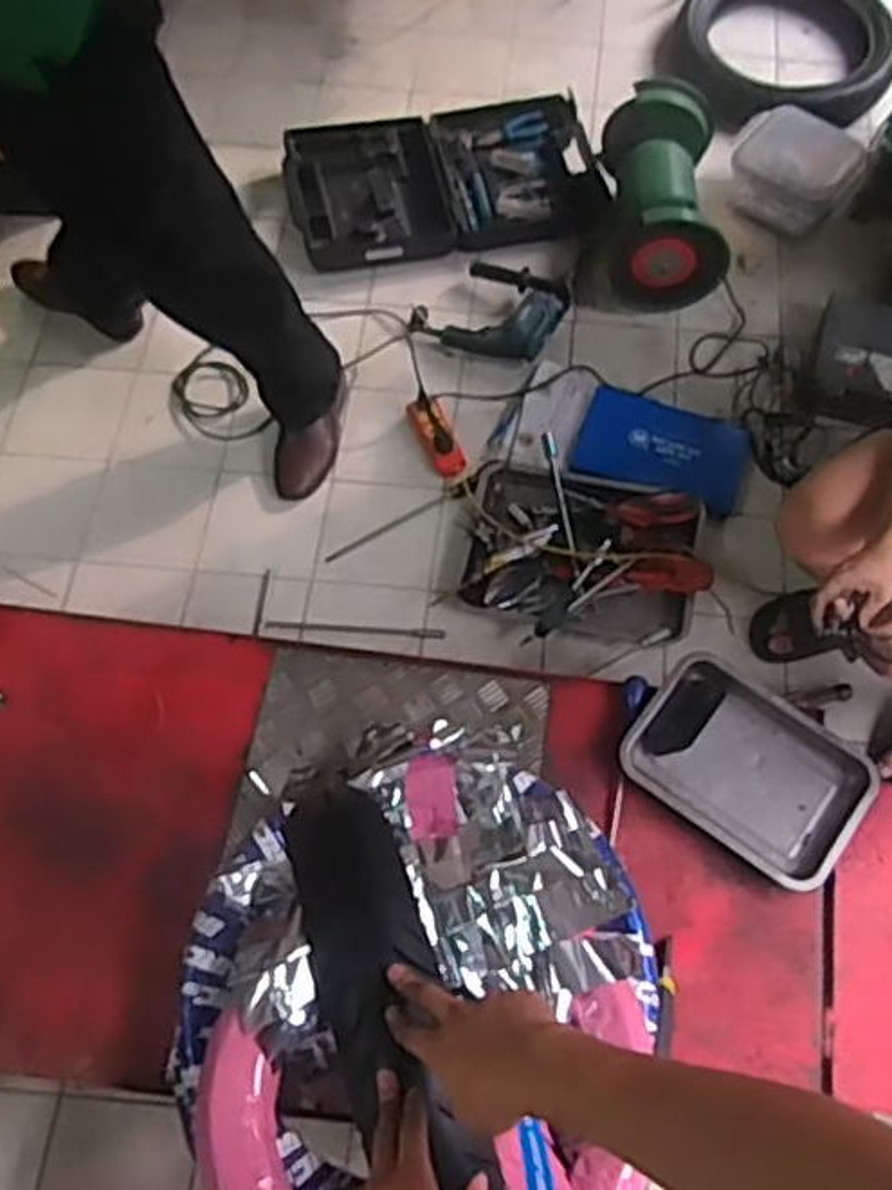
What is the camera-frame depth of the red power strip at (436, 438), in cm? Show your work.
Opposite edges: (417, 397), (457, 478)
Physical size parallel to the image plane ≈ 15.7 cm
Size in the image = √((457 - 417)² + (478 - 397)²) = 90 px
Focal length ≈ 1020 px
Distance = focal length × physical size / size in the image = 1020 × 15.7 / 90 = 177.9 cm
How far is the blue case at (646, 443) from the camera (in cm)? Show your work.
Opposite edges: (579, 425), (745, 478)
Physical size parallel to the image plane ≈ 30.2 cm
Size in the image = √((745 - 579)² + (478 - 425)²) = 174 px
Distance = focal length × physical size / size in the image = 1020 × 30.2 / 174 = 177.0 cm
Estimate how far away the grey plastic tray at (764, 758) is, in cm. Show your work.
Opposite edges: (649, 702), (850, 841)
Physical size parallel to the image plane ≈ 32.7 cm
Size in the image = √((850 - 649)² + (841 - 702)²) = 244 px
Distance = focal length × physical size / size in the image = 1020 × 32.7 / 244 = 136.7 cm
